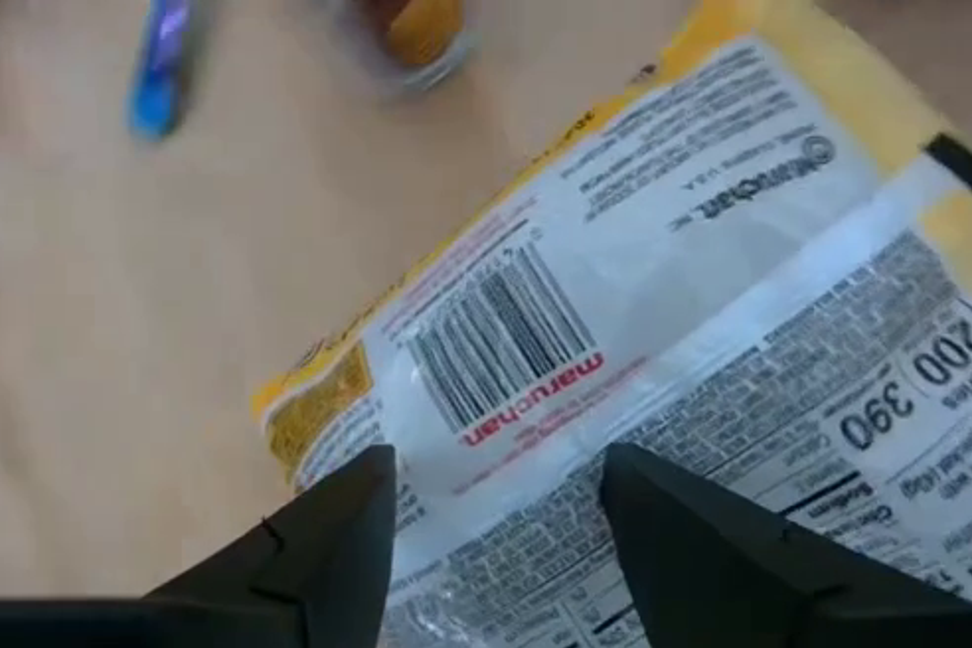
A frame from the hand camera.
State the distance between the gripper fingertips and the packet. 1.9 in.
